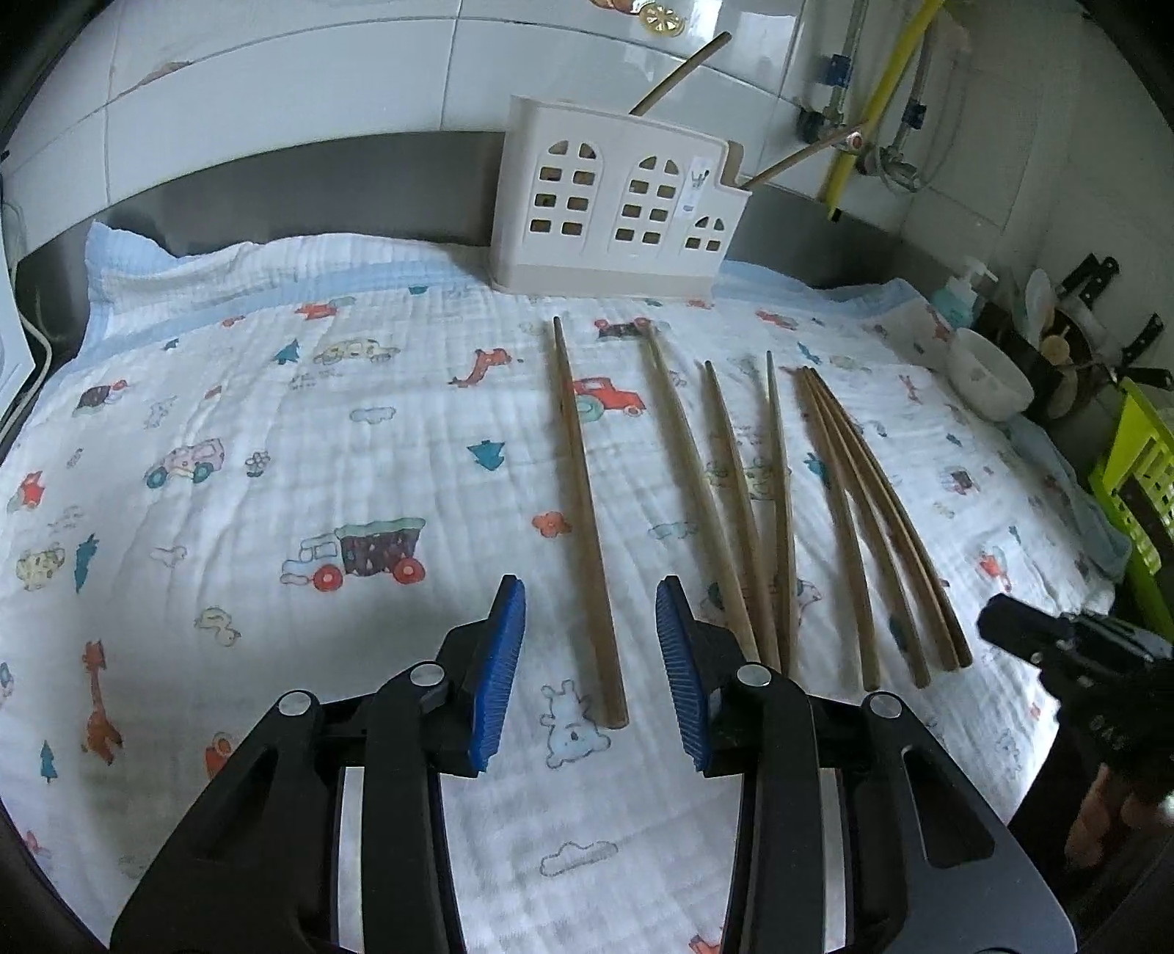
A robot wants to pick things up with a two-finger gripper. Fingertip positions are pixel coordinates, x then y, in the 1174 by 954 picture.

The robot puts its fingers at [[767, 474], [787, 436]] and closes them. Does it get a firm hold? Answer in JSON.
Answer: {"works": false, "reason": "slips"}

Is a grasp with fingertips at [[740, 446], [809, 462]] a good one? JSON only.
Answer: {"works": true}

